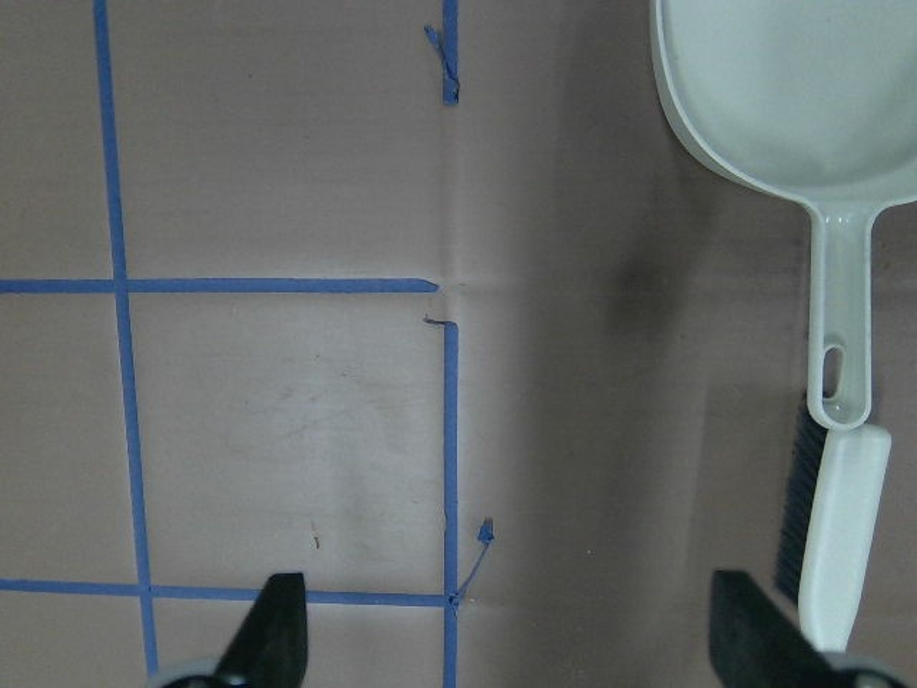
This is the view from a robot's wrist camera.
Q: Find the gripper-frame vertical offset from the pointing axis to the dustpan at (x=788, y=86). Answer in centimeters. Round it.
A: 20 centimeters up.
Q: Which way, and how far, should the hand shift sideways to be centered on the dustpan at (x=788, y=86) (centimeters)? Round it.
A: 20 centimeters to the right.
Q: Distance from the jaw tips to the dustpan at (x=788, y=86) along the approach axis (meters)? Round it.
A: ~0.30 meters.
